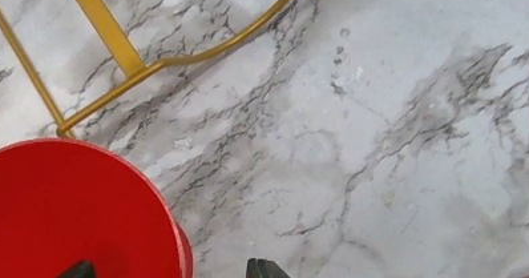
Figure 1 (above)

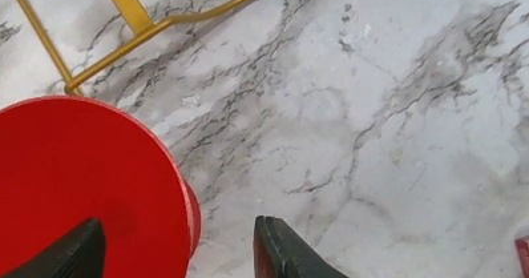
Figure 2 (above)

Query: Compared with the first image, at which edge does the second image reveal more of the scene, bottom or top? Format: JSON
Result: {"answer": "bottom"}
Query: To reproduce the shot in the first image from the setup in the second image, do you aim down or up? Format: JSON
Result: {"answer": "up"}
